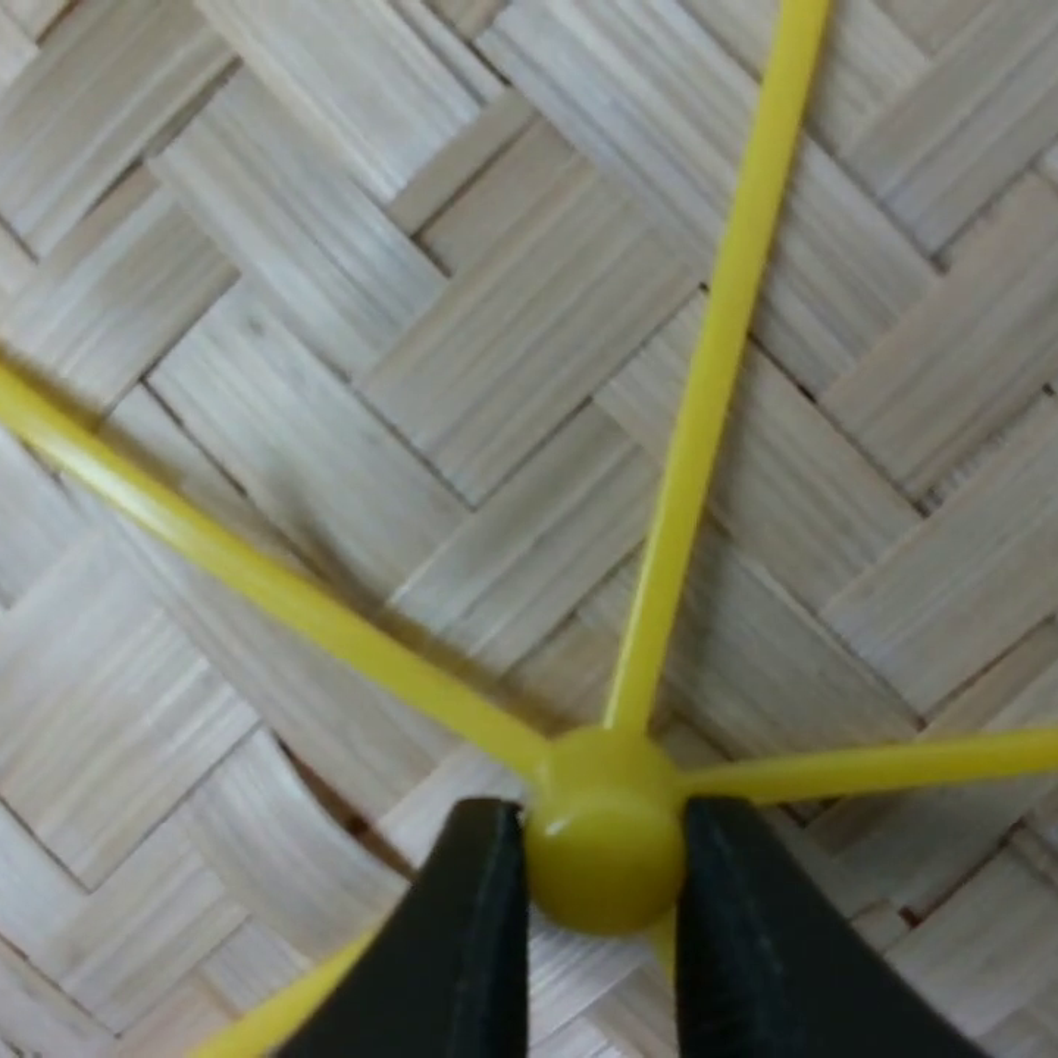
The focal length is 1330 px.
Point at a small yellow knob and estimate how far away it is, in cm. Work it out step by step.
Pixel: (606, 854)
Edge pixels: (605, 731), (605, 935)
Span in pixels = 935 - 731 = 204 px
Physical span ~ 1.7 cm
Depth = focal length * physical span / span in pixels = 1330 * 1.7 / 204 = 11.1 cm
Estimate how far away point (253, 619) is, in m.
0.127
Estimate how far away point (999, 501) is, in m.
0.120
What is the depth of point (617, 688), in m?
0.118
